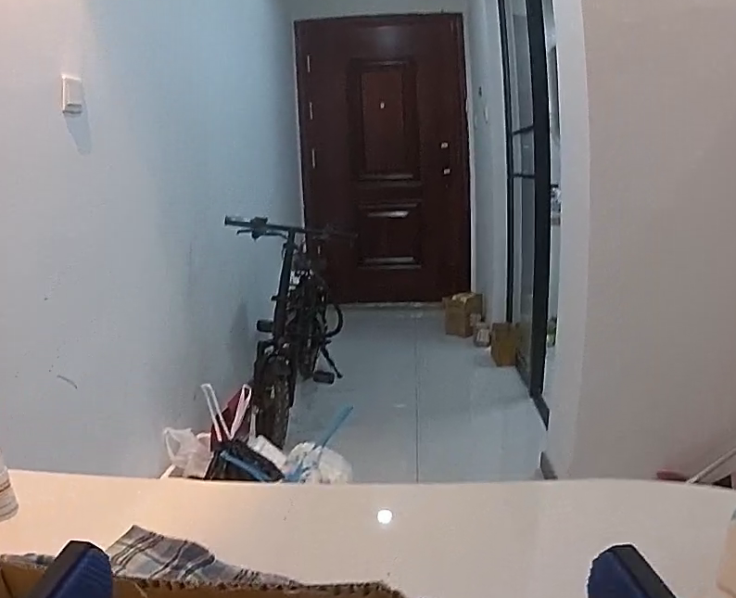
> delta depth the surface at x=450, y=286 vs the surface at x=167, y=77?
8.0 feet
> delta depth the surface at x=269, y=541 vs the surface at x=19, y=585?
0.6 feet
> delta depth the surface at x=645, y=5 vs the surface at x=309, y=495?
2.6 feet
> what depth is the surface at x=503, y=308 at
10.7 feet
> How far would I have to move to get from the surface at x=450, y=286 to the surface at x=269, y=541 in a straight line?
12.7 feet
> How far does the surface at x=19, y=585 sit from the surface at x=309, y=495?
0.9 feet
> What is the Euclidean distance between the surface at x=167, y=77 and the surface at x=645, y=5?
4.9 feet
